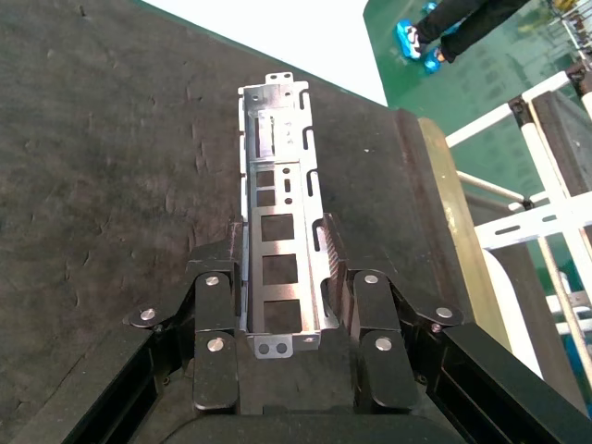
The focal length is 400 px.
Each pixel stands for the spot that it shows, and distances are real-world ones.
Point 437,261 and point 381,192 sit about 0.068 metres from each other.
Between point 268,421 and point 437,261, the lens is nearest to point 268,421.
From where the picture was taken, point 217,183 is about 0.212 metres away.
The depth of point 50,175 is 0.157 metres.
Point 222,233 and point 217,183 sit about 0.028 metres from each other.
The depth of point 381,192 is 0.306 metres.
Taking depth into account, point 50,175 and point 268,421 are 0.140 metres apart.
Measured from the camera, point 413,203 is 0.325 metres away.
